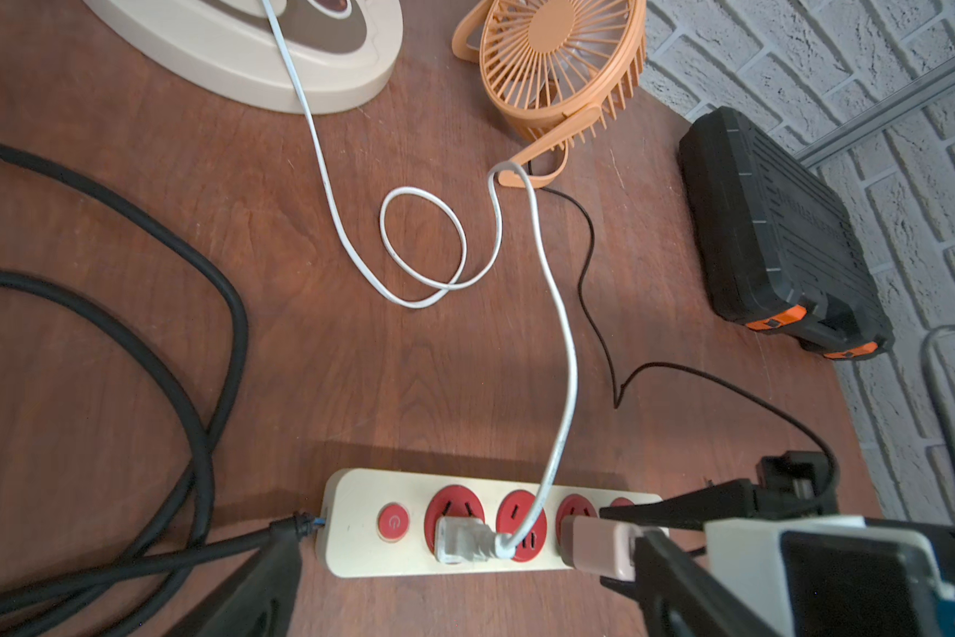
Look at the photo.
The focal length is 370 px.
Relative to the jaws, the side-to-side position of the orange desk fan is 7 cm to the right.
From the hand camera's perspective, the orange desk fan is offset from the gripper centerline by 14 cm up.
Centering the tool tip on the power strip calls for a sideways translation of 5 cm to the left.
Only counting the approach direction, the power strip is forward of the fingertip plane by 6 cm.
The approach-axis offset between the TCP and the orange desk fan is 28 cm.
